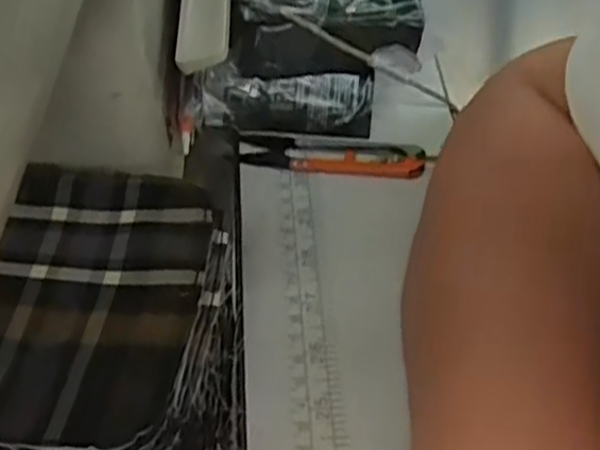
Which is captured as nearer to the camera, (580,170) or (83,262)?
(580,170)

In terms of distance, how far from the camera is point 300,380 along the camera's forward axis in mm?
306

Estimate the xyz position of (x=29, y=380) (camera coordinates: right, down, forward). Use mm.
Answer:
(-94, 54, 256)

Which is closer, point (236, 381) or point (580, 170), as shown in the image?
point (580, 170)

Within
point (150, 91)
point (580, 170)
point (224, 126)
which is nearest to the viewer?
point (580, 170)

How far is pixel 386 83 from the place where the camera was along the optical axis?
374 millimetres

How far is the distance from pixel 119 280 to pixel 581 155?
17.0cm

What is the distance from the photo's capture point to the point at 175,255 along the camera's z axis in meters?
0.28

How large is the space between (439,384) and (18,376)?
146 millimetres

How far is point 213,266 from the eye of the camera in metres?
0.28

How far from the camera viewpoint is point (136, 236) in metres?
0.29

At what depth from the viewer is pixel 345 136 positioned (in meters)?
0.38

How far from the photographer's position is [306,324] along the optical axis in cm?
32.2

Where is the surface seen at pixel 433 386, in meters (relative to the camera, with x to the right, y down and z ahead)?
(0.046, 0.055, 0.256)

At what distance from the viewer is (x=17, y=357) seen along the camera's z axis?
0.27 meters

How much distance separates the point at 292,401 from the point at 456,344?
0.08 metres

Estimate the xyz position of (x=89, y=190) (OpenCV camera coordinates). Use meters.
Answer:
(-0.085, -0.014, 0.300)

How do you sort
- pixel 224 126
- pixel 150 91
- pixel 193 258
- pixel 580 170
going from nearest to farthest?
pixel 580 170
pixel 193 258
pixel 150 91
pixel 224 126

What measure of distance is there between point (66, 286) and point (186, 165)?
0.12 meters

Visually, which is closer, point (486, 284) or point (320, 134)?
point (486, 284)

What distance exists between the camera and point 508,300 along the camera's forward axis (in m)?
0.25

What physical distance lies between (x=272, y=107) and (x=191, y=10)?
0.210 ft

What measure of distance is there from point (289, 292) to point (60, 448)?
0.13m
